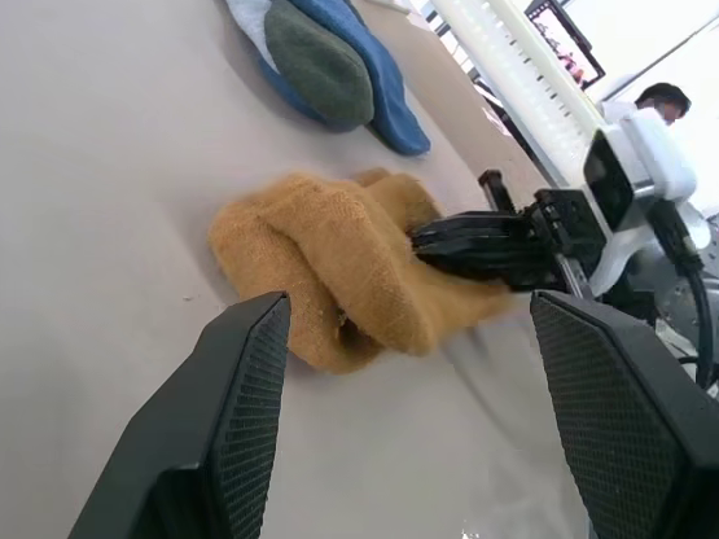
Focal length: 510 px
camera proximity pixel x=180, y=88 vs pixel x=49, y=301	pixel x=49, y=301
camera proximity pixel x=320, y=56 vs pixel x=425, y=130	pixel x=320, y=56
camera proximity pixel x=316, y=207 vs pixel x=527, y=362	pixel x=316, y=207
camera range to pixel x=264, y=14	24.2 cm
